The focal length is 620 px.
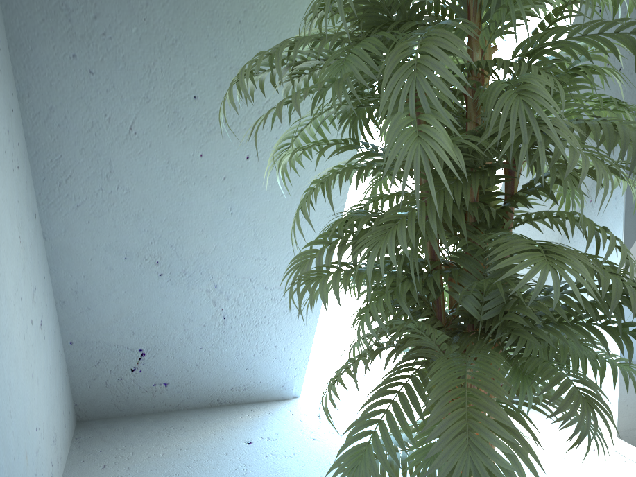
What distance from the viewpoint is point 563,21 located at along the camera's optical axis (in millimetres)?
2147

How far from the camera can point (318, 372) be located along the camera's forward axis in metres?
3.54

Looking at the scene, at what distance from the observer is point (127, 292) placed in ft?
8.08

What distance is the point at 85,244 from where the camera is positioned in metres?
2.25

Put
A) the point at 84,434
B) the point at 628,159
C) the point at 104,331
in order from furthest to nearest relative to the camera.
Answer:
1. the point at 84,434
2. the point at 104,331
3. the point at 628,159

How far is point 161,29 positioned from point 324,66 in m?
0.78

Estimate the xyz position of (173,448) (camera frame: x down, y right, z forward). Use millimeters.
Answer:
(910, -629, 2658)

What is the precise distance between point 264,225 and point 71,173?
73 cm

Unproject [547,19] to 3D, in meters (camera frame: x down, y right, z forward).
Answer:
(-0.47, 0.49, 1.32)

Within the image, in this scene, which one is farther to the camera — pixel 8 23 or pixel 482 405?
pixel 8 23

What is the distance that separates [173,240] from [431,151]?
1.57m

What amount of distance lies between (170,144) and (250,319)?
39.1 inches

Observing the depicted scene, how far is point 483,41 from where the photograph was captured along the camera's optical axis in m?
1.24

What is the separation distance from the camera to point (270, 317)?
2772mm

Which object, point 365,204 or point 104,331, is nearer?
point 365,204

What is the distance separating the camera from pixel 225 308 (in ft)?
8.73

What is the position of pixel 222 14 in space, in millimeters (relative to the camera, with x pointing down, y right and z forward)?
(-659, -279, 1801)

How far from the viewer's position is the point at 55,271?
2305mm

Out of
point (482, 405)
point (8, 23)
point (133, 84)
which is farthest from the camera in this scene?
point (133, 84)

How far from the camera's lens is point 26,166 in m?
1.91

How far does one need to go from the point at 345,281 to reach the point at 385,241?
0.11 meters

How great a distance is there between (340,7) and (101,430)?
2454mm

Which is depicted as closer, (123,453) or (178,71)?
(178,71)
